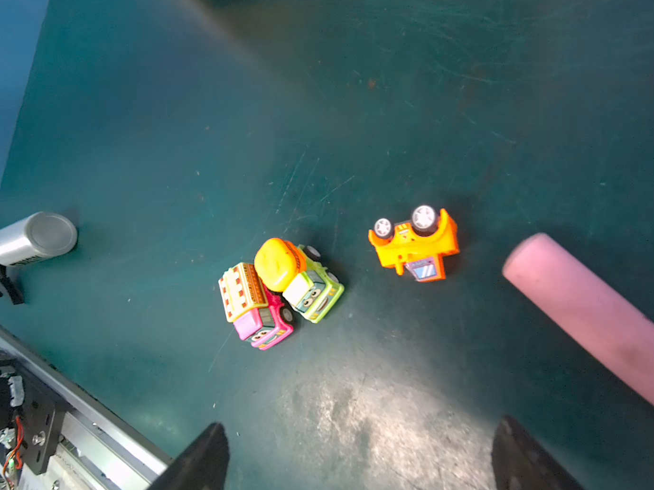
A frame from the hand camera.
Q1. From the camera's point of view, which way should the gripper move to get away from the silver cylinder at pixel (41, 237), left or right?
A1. right

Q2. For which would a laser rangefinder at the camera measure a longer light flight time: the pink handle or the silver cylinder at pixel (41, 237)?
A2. the silver cylinder

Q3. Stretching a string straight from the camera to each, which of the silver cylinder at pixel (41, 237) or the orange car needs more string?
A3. the silver cylinder

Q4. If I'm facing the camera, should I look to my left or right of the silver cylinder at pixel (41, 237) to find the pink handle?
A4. left

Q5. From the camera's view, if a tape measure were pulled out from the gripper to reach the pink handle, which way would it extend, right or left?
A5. right

